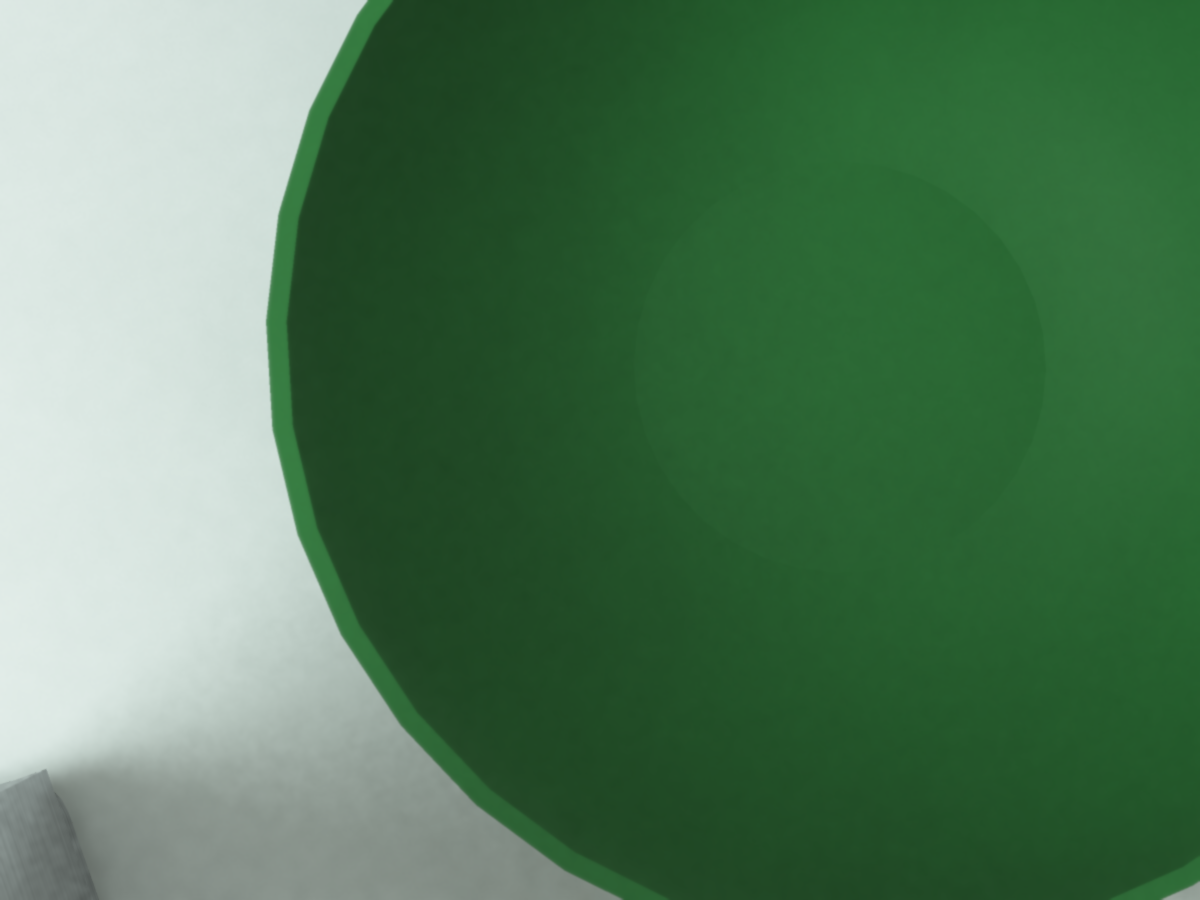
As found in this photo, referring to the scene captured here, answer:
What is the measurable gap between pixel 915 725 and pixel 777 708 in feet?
0.077

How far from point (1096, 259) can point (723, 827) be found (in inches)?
4.71

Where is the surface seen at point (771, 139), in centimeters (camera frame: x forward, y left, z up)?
(35.6, -3.0, 5.5)

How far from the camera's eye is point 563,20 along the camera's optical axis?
1.093 feet

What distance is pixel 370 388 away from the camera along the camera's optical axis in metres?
0.322

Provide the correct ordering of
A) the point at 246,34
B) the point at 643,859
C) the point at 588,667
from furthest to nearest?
the point at 246,34
the point at 588,667
the point at 643,859

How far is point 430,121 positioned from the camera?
32.4 cm

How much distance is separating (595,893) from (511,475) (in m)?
0.077

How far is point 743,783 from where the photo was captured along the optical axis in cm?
33.0

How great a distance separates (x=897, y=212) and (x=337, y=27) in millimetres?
106

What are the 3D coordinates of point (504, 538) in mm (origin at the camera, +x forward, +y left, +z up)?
(340, 16, -15)

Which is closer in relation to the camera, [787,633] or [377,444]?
[377,444]

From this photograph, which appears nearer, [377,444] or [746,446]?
[377,444]

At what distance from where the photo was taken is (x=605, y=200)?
1.160 feet

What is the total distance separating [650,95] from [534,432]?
0.062m

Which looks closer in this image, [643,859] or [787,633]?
[643,859]

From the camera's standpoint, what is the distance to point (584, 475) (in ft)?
1.156

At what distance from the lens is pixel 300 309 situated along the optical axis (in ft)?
0.981

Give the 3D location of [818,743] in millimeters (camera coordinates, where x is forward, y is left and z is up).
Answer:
(339, -37, -49)

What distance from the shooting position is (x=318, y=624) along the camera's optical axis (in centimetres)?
35.9

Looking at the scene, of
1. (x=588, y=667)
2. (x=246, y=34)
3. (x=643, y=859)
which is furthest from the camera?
(x=246, y=34)

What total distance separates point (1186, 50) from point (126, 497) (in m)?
0.198

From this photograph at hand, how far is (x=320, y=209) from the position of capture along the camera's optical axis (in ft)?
0.991
